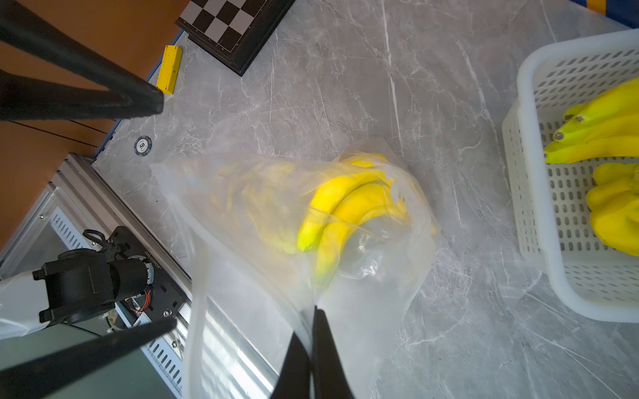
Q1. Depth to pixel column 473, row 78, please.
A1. 13.9 inches

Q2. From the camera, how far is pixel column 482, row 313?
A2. 12.4 inches

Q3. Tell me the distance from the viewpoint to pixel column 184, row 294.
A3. 15.8 inches

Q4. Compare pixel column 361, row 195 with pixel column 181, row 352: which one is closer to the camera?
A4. Pixel column 361, row 195

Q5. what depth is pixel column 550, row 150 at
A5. 10.8 inches

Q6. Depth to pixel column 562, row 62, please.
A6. 9.9 inches

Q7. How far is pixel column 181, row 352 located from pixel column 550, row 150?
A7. 24.3 inches

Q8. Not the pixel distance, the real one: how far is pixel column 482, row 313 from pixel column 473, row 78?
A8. 13.0 inches

